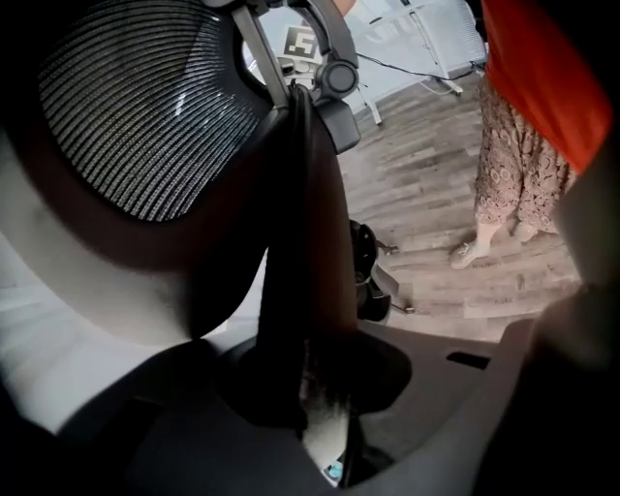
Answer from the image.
| the point at (388, 123) vs the point at (427, 148) closest | the point at (427, 148) |
| the point at (434, 238) vs the point at (382, 140) closest | the point at (434, 238) |
| the point at (386, 157) vs the point at (413, 172) closest | the point at (413, 172) |
| camera depth of the point at (402, 192) | 92.8 centimetres |
| 3D dist the point at (382, 140) to the point at (413, 172) | 54.7 centimetres |
| Euclidean the point at (386, 157)–the point at (402, 192) | 42.2 centimetres |
| distance from the point at (388, 123) to the point at (427, 148) | 60.0 centimetres |
